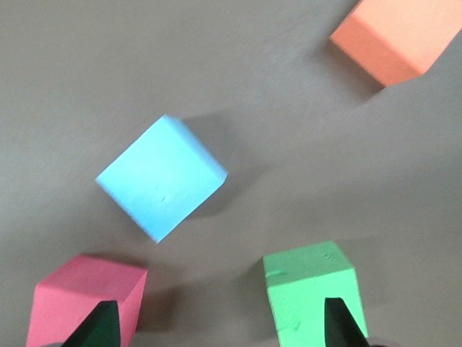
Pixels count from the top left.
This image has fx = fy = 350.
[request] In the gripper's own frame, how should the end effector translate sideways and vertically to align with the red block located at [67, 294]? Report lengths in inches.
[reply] left by 4.3 in, then down by 1.1 in
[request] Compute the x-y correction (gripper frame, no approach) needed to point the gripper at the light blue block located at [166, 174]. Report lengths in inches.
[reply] left by 1.6 in, then up by 2.1 in
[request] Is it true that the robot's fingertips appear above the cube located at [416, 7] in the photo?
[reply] no
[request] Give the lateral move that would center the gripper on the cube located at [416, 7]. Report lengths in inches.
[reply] right by 4.6 in
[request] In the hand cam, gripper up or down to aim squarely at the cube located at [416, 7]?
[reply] up
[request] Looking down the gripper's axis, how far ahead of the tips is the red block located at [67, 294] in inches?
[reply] around 2.7 in
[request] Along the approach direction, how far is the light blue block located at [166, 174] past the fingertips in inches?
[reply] around 2.8 in
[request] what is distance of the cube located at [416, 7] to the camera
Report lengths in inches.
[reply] around 8.4 in
